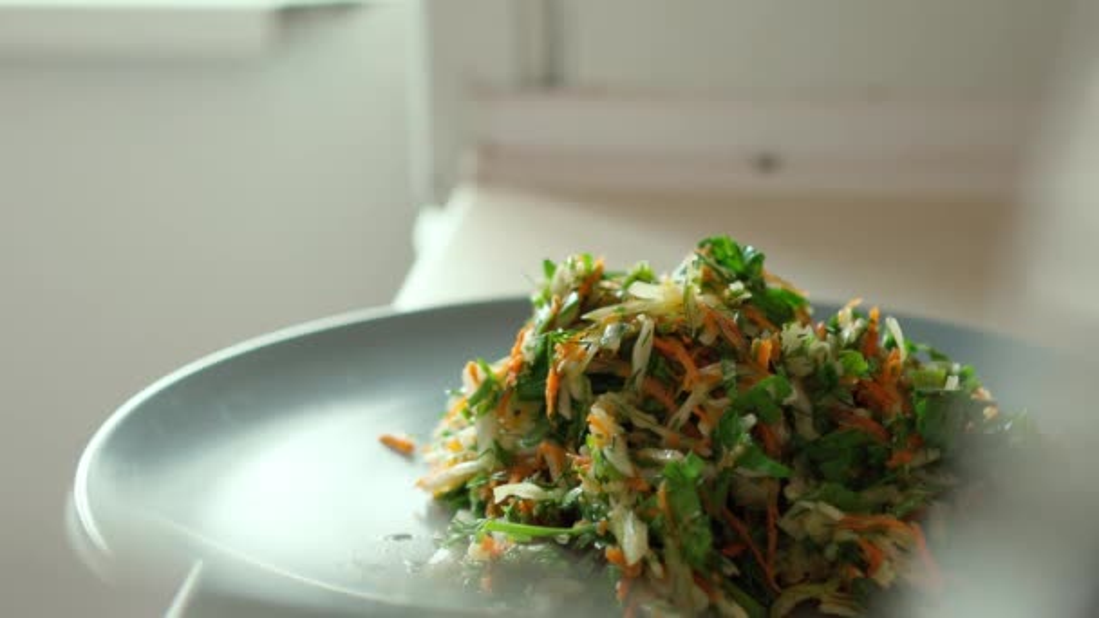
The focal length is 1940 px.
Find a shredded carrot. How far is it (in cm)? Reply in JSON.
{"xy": [751, 546], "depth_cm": 46.1}
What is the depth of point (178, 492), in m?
0.48
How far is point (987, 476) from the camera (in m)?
0.48
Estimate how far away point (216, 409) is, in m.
0.52
